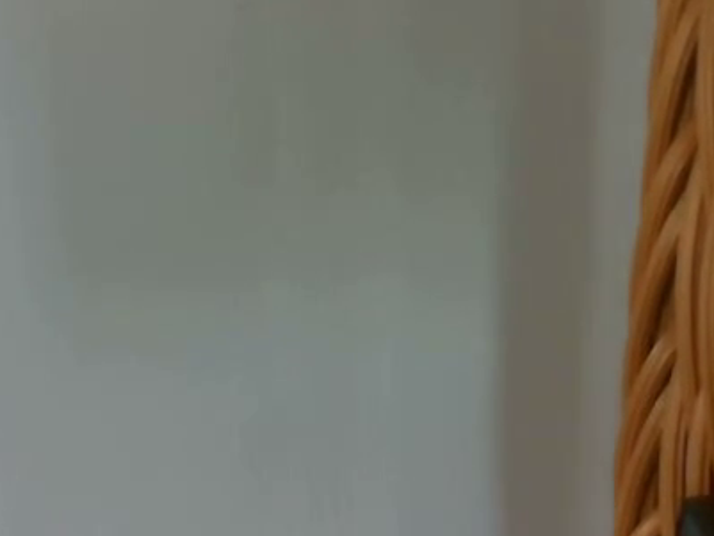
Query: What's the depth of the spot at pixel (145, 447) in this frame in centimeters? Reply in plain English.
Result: 19.9 cm, roughly.
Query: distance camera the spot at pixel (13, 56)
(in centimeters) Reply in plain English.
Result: About 17.5 cm from the camera.
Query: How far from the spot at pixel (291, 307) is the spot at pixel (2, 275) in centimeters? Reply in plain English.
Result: About 5.4 cm.
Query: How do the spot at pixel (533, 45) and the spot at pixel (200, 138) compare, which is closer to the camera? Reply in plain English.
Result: Going with the spot at pixel (200, 138).
